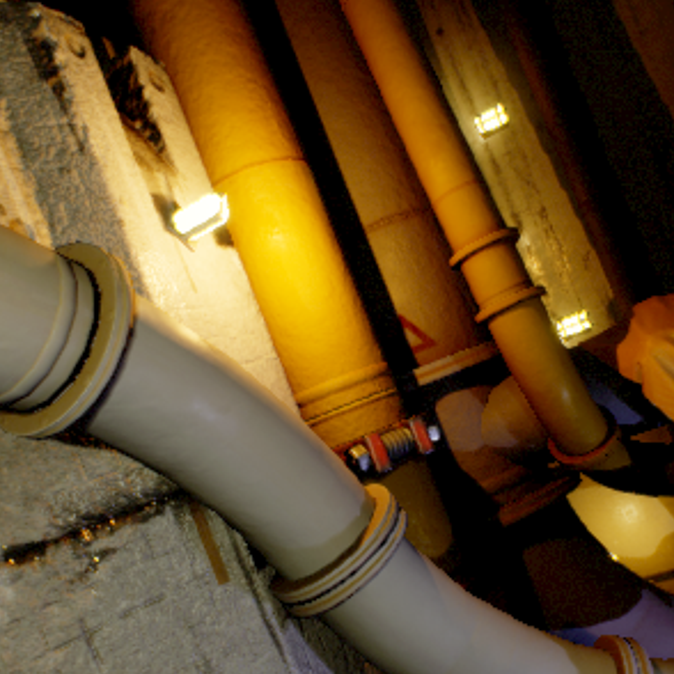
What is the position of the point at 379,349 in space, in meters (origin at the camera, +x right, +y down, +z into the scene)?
(0.19, 0.06, 3.06)

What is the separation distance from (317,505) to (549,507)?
6.14 ft

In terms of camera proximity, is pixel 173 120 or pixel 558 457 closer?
pixel 173 120

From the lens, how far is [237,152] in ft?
9.90

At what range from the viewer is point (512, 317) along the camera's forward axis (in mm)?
2997

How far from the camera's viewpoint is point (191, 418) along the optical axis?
1.83m

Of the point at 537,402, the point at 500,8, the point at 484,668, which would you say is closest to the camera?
the point at 484,668

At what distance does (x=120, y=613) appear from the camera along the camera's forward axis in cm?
201

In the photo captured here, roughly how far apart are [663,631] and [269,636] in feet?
6.93

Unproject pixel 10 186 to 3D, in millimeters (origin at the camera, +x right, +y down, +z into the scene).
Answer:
(-915, -413, 2183)

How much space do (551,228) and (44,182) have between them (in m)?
3.14

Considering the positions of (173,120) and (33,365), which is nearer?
(33,365)

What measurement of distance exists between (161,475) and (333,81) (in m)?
2.34

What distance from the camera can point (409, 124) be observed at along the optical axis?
3.20 metres

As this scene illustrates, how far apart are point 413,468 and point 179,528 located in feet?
3.59

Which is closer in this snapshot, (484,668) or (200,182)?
(484,668)

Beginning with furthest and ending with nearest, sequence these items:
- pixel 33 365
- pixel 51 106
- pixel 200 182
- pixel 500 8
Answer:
pixel 500 8 → pixel 200 182 → pixel 51 106 → pixel 33 365

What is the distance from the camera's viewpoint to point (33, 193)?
2253mm

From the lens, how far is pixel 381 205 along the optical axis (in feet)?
12.0

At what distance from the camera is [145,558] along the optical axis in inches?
81.9

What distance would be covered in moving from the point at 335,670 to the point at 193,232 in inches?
60.3

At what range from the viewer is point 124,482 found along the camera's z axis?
212 cm

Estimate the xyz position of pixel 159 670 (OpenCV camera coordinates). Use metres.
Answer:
(-0.49, 0.93, 2.01)
